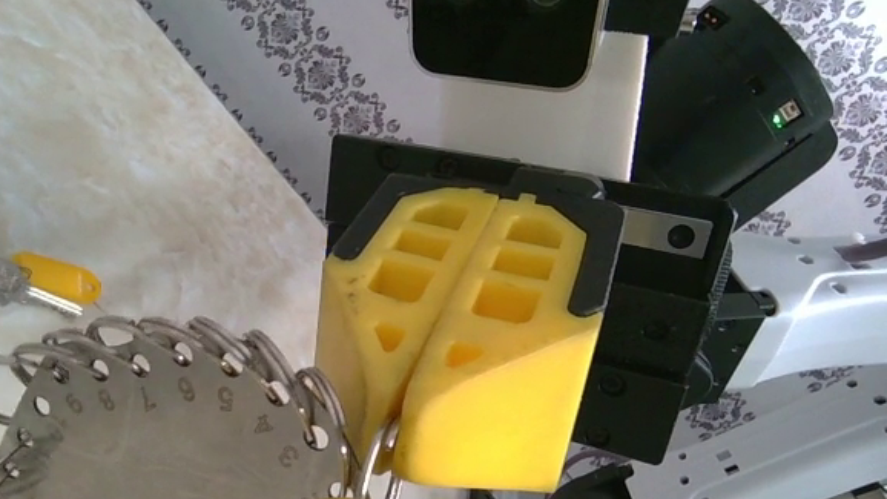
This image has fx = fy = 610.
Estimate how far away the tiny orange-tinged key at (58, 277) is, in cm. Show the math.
Actual size ≈ 4.5 cm
Edges: (14, 262), (101, 293)
Size in the image = sqrt((101 - 14)^2 + (293 - 262)^2) = 92 px
Depth = focal length * actual size / size in the image = 610 * 4.5 / 92 = 29.8 cm
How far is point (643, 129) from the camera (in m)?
0.201
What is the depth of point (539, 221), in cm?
12.4
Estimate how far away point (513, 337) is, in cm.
9.6
